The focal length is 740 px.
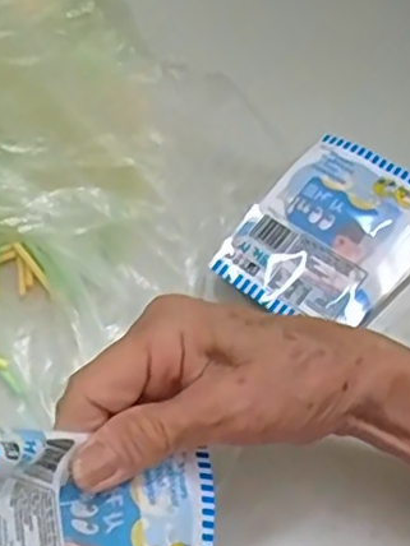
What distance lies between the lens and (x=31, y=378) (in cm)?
34.6

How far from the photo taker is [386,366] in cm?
27.8

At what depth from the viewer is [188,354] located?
10.20 inches

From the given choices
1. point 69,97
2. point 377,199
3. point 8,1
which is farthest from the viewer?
point 377,199

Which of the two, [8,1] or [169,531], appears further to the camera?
[8,1]

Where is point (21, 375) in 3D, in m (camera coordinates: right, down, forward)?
(-0.087, 0.049, 0.347)

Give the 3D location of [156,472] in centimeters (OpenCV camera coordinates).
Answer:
(-1.7, 7.1, 26.4)

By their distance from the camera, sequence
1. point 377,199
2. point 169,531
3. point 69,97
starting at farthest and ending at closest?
1. point 377,199
2. point 69,97
3. point 169,531

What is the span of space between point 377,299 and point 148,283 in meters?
0.112

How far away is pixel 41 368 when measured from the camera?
34.6cm

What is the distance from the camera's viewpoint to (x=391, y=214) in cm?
36.9

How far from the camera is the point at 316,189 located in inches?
14.74

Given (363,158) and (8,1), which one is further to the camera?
(363,158)

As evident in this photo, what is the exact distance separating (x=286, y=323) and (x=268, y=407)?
3.1cm

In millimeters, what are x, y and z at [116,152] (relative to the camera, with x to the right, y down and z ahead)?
(-42, -57, 348)

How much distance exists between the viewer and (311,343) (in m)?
0.263

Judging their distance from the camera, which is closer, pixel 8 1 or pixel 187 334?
pixel 187 334

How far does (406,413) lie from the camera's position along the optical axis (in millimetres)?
282

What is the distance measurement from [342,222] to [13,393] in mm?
180

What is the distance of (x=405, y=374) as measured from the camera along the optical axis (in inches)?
11.01

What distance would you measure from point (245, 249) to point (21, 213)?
112mm

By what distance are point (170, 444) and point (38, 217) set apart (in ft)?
0.414

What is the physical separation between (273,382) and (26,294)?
166 mm
